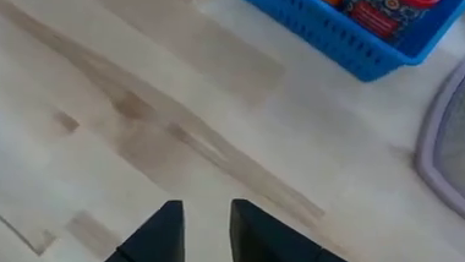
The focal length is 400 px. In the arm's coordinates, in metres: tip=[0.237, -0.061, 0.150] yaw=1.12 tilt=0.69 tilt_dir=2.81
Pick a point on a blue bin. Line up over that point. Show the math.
Blue bin: pixel (368, 56)
Going straight down, the gripper lands at: (216, 259)
Error right in the picture ~ 0.105 m
Error up in the picture ~ 0.129 m
Picture right, in the arm's axes = (cos(yaw), sin(yaw)) = (cos(1.12), sin(1.12)) = (0.436, 0.900)
Picture up, in the arm's axes = (-sin(yaw), cos(yaw)) = (-0.900, 0.436)
Move = error right * picture right + error up * picture up = 0.105 * (0.436, 0.900) + 0.129 * (-0.900, 0.436) = (-0.070, 0.151) m
Goal = tip + move = (0.237, -0.061) + (-0.070, 0.151) = (0.167, 0.090) m
Length of the move = sqrt((-0.070)**2 + 0.151**2) = 0.166 m
Lined up to begin with (within 0.02 m)? 0.166 >= 0.02, so no
